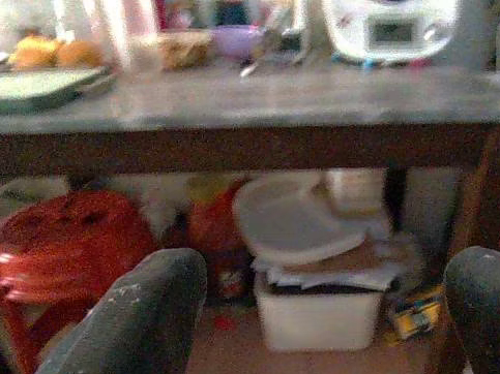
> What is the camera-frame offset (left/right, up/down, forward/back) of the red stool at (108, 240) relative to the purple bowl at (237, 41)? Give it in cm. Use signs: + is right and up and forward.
-22.9, -44.4, -12.6
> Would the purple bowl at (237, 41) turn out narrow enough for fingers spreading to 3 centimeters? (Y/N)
N.
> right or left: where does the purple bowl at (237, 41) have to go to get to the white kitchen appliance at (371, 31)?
right
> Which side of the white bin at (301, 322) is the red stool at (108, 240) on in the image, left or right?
left
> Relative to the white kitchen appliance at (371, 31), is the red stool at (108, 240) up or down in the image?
down
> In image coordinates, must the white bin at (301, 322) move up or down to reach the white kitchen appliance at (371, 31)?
up
